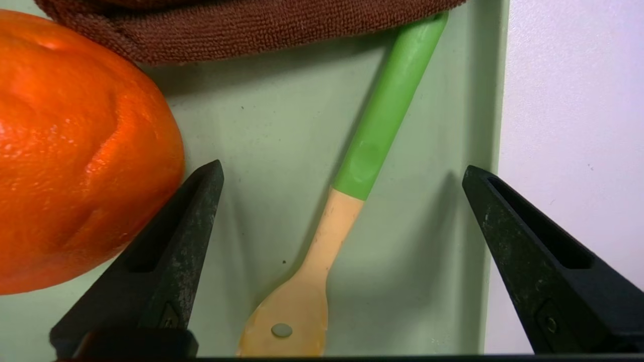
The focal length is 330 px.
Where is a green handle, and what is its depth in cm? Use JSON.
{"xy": [414, 46], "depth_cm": 11.1}
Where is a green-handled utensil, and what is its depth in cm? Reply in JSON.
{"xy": [285, 331], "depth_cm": 15.0}
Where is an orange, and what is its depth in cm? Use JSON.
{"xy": [92, 146], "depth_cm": 7.4}
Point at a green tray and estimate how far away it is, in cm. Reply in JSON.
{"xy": [267, 107], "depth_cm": 12.9}
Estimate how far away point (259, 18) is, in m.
0.093
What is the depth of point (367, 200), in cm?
13.8
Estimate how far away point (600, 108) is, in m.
0.129
